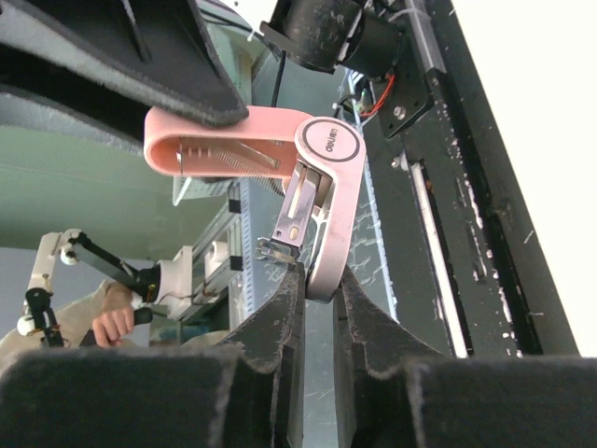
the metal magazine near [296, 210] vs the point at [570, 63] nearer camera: the metal magazine near [296, 210]
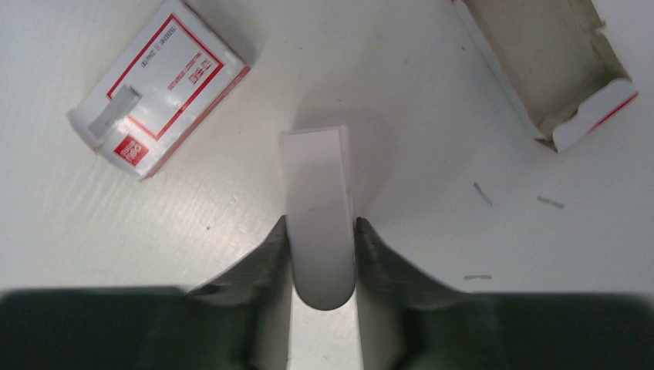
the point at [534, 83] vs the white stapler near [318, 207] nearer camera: the white stapler near [318, 207]
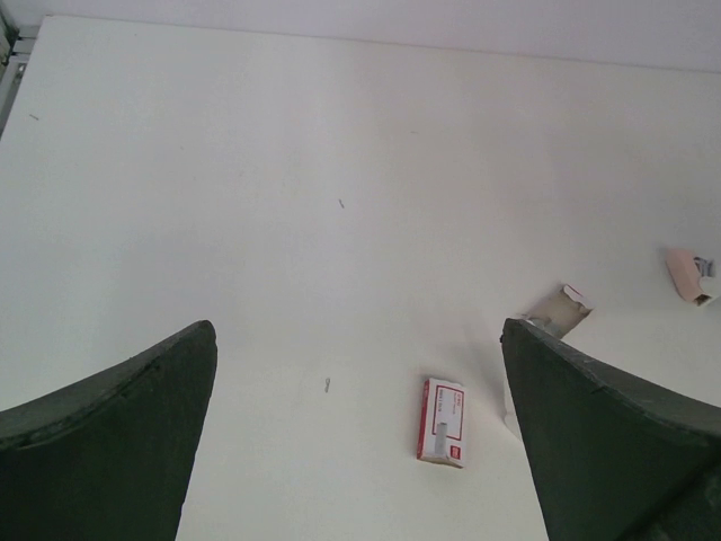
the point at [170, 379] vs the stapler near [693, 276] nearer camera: the point at [170, 379]
